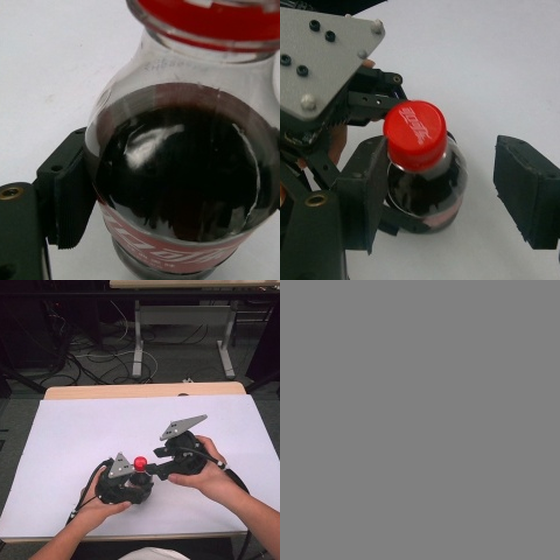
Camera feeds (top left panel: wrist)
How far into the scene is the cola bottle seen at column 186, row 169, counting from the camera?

6.5 centimetres

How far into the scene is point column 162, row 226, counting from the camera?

7.1 centimetres

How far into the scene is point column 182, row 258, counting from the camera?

8.0 centimetres

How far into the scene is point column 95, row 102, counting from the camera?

25.2 centimetres

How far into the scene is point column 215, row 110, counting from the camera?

6.2 centimetres

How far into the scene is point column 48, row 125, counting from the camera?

23.6 centimetres

